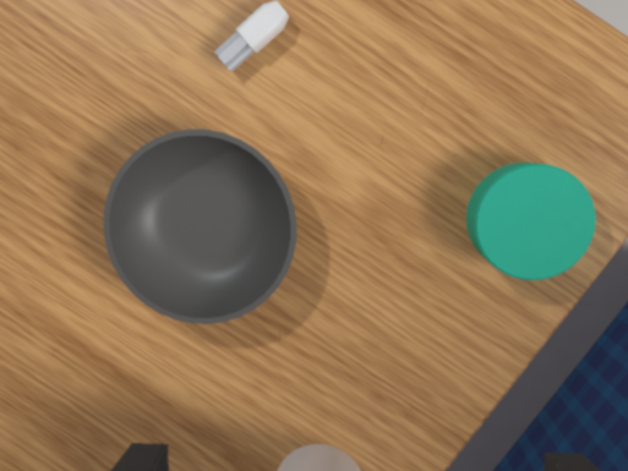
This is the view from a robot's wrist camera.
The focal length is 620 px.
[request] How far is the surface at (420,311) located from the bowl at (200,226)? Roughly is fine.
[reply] Looks like 12 cm.
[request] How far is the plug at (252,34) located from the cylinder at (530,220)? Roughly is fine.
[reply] Looks like 16 cm.
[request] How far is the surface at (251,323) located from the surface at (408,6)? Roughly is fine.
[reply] Looks like 18 cm.
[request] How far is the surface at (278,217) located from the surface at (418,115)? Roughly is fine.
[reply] Looks like 9 cm.
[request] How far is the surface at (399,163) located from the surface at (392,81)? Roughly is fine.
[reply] Looks like 4 cm.
